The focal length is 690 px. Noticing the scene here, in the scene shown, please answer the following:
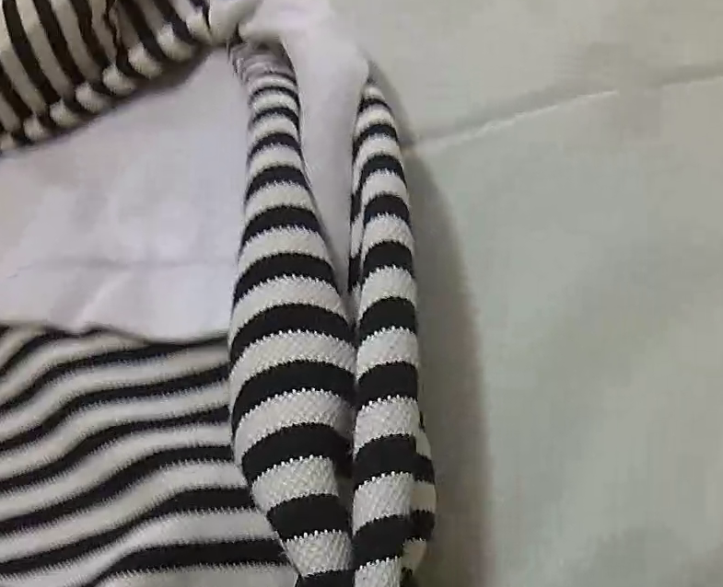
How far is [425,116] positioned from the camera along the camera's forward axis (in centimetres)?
26.3

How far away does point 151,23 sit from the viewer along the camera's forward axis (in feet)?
1.031

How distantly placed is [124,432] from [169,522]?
1.44 inches

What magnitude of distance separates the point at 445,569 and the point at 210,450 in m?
0.076

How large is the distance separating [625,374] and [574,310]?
2.6 centimetres

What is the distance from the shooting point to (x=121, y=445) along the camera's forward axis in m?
0.203

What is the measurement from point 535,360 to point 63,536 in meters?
0.157

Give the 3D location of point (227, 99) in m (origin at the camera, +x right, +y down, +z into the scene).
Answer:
(-0.058, -0.087, 0.292)

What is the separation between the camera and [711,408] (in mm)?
182

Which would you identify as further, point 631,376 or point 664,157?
point 664,157

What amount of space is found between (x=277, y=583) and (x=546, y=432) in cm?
8.7

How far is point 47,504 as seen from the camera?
0.655 ft

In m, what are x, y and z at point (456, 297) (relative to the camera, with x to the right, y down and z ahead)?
(0.030, 0.001, 0.219)

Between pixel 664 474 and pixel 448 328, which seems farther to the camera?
pixel 448 328

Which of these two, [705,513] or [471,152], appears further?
[471,152]

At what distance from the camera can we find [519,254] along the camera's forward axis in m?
0.222

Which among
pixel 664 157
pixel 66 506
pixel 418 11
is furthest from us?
pixel 418 11

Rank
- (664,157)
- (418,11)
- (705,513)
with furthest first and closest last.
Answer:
(418,11), (664,157), (705,513)

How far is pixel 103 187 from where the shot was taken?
28.1cm

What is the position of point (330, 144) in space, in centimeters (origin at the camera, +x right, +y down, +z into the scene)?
(-0.9, -4.4, 20.2)

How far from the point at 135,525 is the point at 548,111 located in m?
0.206

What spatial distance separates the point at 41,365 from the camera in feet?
0.750

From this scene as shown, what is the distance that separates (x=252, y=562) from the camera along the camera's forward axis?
0.172 meters
